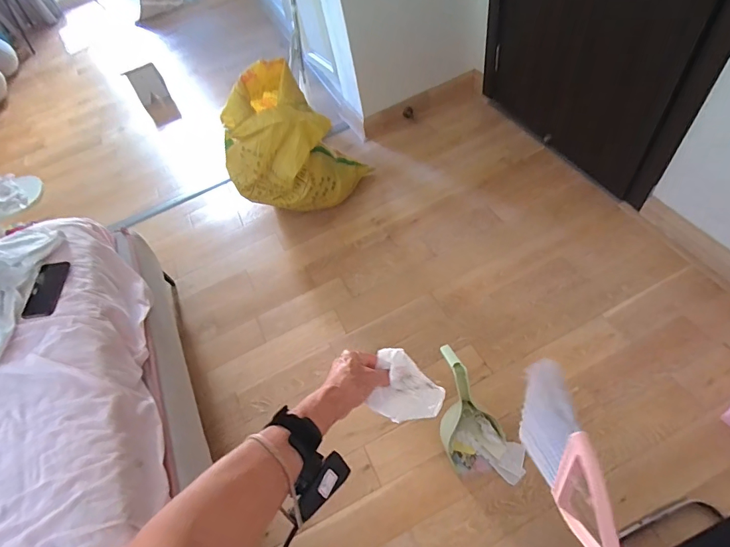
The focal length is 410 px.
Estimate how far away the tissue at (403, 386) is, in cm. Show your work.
Edge pixels: (366, 399), (444, 399)
True size ≈ 10.2 cm
Size in pixels = 444 − 366 = 78 px
Depth = focal length × true size ÷ size in pixels = 410 × 10.2 ÷ 78 = 53.6 cm
